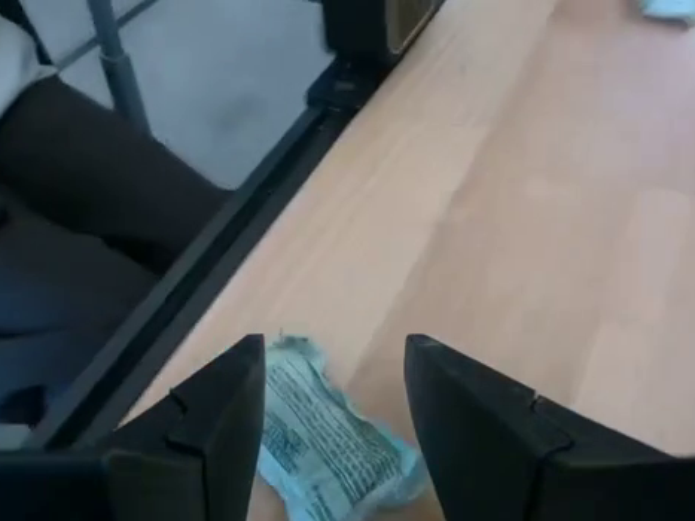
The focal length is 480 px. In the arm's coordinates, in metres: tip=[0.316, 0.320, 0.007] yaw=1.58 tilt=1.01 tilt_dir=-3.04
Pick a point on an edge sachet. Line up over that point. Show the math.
Edge sachet: at (332, 441)
Spot straight below the gripper: (338, 378)
Offset right in the image ≈ -0.002 m
Offset up in the image ≈ -0.016 m
Image right, in the arm's axes = (cos(yaw), sin(yaw)) = (cos(1.58), sin(1.58)) = (-0.009, 1.000)
Image up, in the arm's axes = (-sin(yaw), cos(yaw)) = (-1.000, -0.009)
Move = offset right × image right + offset up × image up = -0.002 × (-0.009, 1.000) + (-0.016) × (-1.000, -0.009) = (0.016, -0.002) m
Target = tip + move = (0.316, 0.320) + (0.016, -0.002) = (0.332, 0.318) m
Distance to move = √(0.016² + (-0.002)²) = 0.016 m
Lined up to begin with (within 0.02 m)? 0.016 < 0.02, so yes
